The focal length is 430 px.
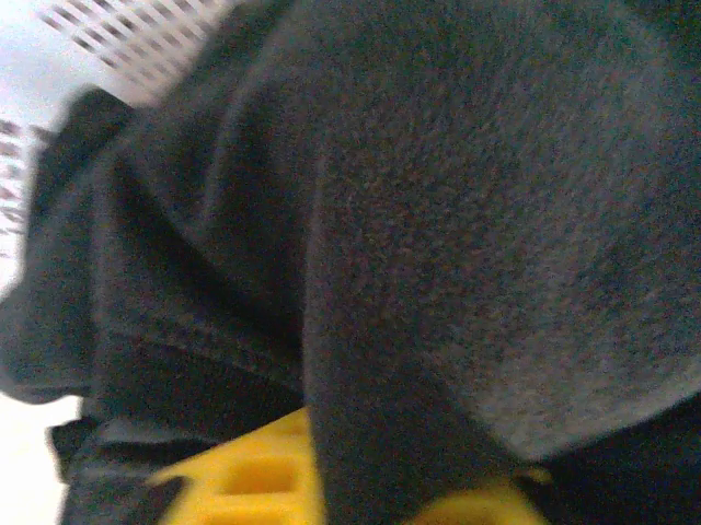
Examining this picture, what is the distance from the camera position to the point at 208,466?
67 millimetres

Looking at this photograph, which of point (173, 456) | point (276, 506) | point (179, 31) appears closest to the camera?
point (276, 506)

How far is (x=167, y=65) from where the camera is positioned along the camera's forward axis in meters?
0.21

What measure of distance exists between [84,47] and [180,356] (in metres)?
0.18

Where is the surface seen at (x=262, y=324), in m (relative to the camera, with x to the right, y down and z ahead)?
(-0.020, 0.013, 0.098)

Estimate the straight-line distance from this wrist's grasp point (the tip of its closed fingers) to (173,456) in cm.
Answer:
5.6

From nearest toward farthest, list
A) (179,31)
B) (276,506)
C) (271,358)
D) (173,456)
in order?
(276,506)
(271,358)
(173,456)
(179,31)

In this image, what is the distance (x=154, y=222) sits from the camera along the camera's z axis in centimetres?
10.1

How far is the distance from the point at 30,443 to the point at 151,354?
365 mm

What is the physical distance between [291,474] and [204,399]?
1.77 inches

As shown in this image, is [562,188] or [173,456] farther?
[173,456]

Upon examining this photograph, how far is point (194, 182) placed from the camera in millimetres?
96

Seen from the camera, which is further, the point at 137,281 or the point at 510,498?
the point at 137,281

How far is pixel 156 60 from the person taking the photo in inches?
8.14

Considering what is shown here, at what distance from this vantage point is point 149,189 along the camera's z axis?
101 millimetres

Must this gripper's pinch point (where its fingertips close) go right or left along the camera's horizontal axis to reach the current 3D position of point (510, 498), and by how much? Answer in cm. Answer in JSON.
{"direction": "right", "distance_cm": 2.1}

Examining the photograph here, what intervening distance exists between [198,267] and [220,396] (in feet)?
0.10

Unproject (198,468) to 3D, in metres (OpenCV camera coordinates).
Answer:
(-0.023, 0.031, 0.066)

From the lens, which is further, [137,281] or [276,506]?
[137,281]

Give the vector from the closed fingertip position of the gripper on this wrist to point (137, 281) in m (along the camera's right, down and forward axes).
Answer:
(-0.049, -0.032, 0.005)

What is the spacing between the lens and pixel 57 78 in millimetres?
208

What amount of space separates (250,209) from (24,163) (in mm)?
183

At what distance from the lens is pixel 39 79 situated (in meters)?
0.20

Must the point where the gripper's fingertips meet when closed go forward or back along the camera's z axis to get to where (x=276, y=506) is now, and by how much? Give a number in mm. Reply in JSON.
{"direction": "back", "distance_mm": 36}

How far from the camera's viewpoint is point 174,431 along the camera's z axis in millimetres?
104

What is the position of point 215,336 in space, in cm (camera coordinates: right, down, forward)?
(-3.0, 1.6, 9.6)

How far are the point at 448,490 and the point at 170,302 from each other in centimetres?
7.0
